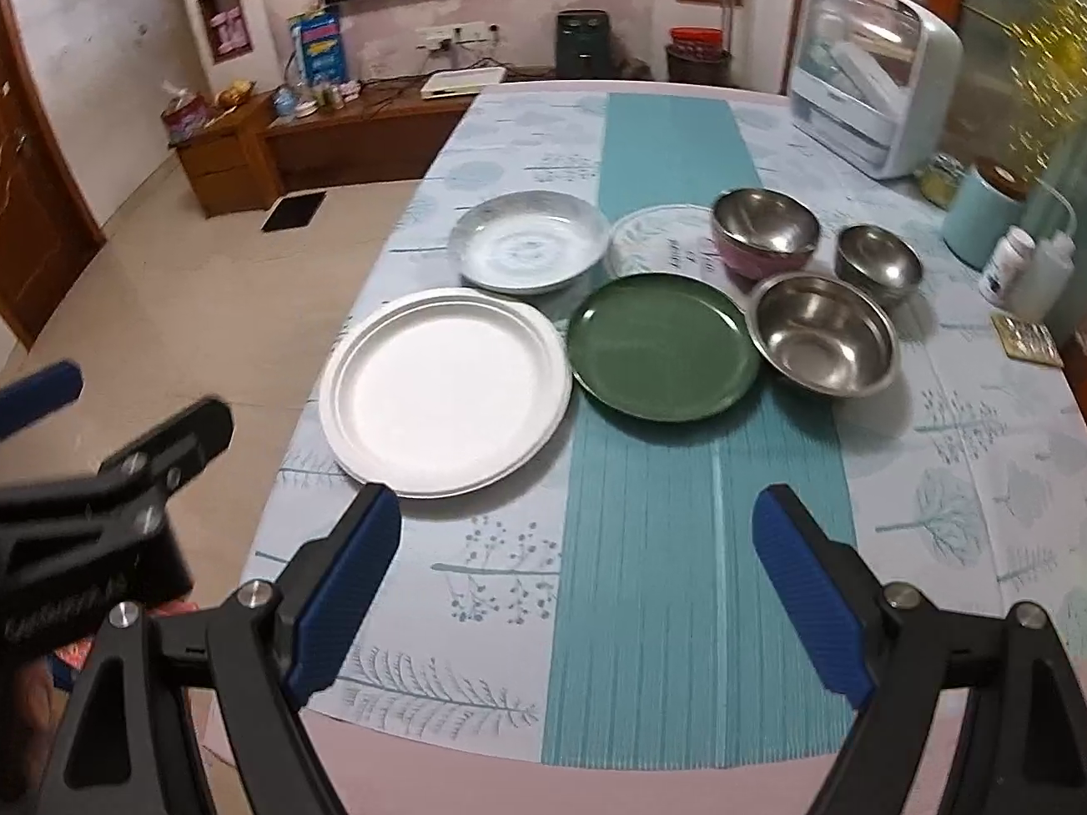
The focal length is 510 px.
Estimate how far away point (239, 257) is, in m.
1.837
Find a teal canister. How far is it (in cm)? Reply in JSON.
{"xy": [983, 222], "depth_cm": 50.4}
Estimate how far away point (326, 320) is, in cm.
155.6
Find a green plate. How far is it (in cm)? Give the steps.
Position in the image: (663, 344)
Opposite edges: (567, 348), (756, 348)
Size in the image = 756 − 567 = 189 px
Physical size ≈ 17.2 cm
Depth = focal length × physical size ÷ size in the image = 510 × 17.2 ÷ 189 = 46.4 cm
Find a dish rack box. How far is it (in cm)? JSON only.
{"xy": [874, 76], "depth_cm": 60.0}
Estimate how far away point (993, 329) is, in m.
0.475
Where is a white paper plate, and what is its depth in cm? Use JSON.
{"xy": [445, 389], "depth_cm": 44.6}
